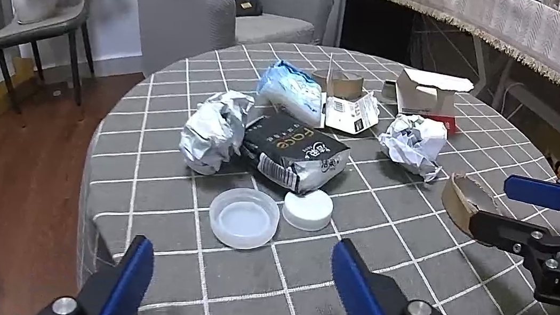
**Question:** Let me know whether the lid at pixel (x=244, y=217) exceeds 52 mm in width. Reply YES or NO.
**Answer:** NO

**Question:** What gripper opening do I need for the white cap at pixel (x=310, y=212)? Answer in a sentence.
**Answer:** A gripper closing on the white cap at pixel (x=310, y=212) needs an opening of about 30 mm.

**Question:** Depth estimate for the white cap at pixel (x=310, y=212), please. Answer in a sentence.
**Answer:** The camera is separated from the white cap at pixel (x=310, y=212) by 190 mm.

